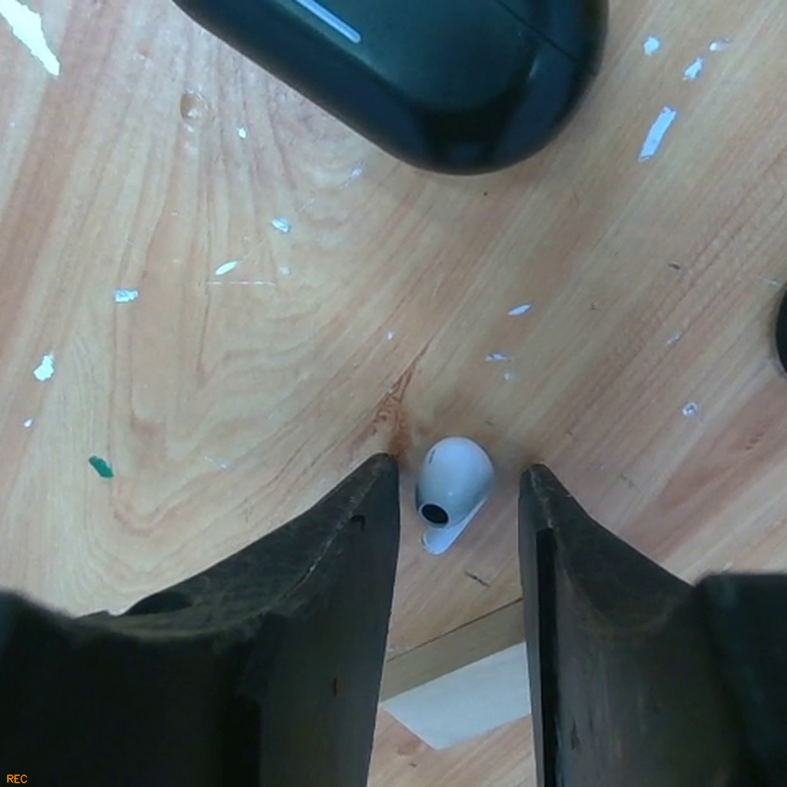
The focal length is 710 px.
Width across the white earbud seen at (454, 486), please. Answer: 2 cm, roughly.
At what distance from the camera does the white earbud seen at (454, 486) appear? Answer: That's 14 cm.
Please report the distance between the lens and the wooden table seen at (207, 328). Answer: Around 14 cm.
